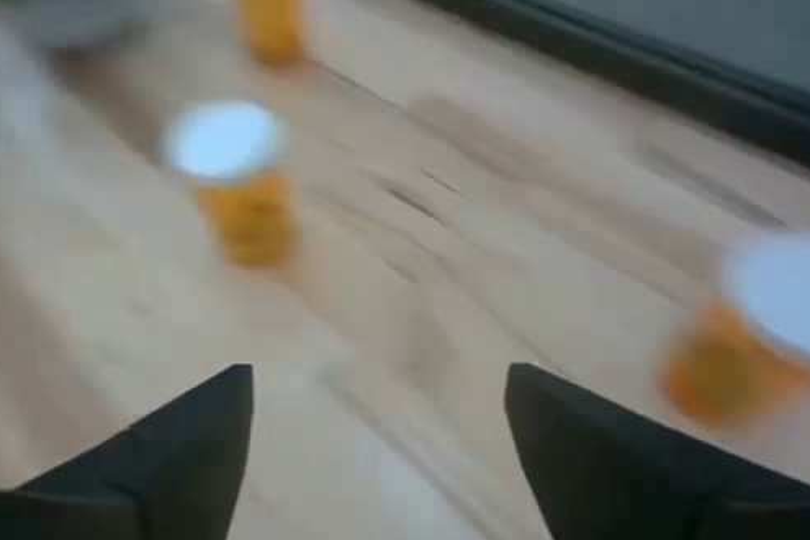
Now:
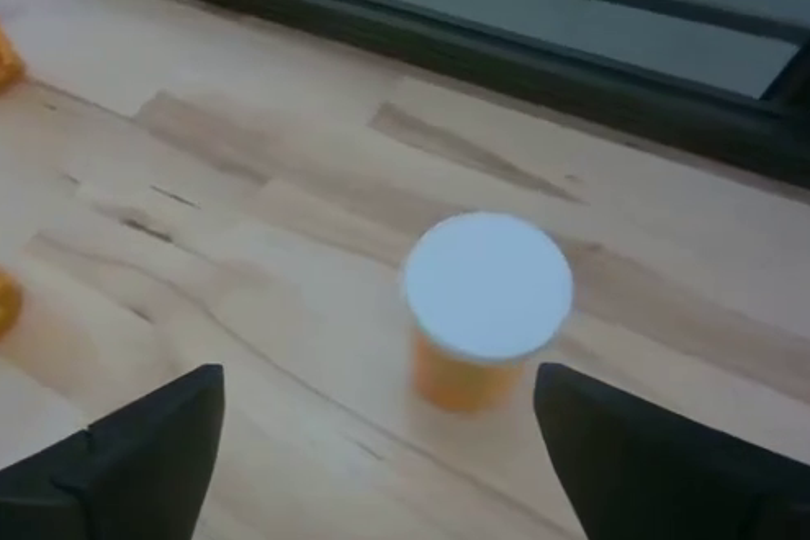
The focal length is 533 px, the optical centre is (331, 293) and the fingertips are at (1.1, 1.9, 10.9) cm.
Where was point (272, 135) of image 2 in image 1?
[530, 145]
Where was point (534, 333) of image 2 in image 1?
out of view
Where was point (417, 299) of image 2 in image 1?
[752, 298]
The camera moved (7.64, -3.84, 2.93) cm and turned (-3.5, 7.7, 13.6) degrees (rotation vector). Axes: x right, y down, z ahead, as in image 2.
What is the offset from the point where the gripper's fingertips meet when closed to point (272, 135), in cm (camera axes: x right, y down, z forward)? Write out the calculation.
In image 1: (530, 145)
Lens distortion: small
With the camera's turn undone = (530, 145) rotated by (3.5, -7.7, -13.6) degrees = (413, 81)
Shift in x = 413 - 272 = 141 px
Pixels from centre = 413 - 331 = 82 px
Depth = (focal length * move right - pixels from centre * move ahead) / shift = (533 * 7.64 - 82 * 2.93) / 141 = (4072.12 - 240.26) / 141 = 3831.86 / 141 = 27.2 cm
Right of the camera = (x - centre x) * depth / focal length = (272 - 331) * 27.2 / 533 = -3.0 cm
Down from the camera = (y - centre y) * depth / focal length = (135 - 293) * 27.2 / 533 = -8.1 cm
From the fingertips = (right, down, depth) - fingertips = (-3.0, -8.1, 27.2) - (1.1, 1.9, 10.9) = (-4.1, -10.0, 16.3) cm
Would the fingertips close on that exact spot? no
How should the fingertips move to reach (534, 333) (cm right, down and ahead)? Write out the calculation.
In image 1: out of view, so can't triangulate
Depth ~ 13.6 cm
Right of the camera = (x - centre x) * depth / focal length = (534 - 331) * 13.6 / 533 = 5.2 cm
Down from the camera = (y - centre y) * depth / focal length = (333 - 293) * 13.6 / 533 = 1.0 cm
From the fingertips = (right, down, depth) - fingertips = (5.2, 1.0, 13.6) - (1.1, 1.9, 10.9) = (4.1, -0.9, 2.7) cm
Would the fingertips close on that exact spot? no
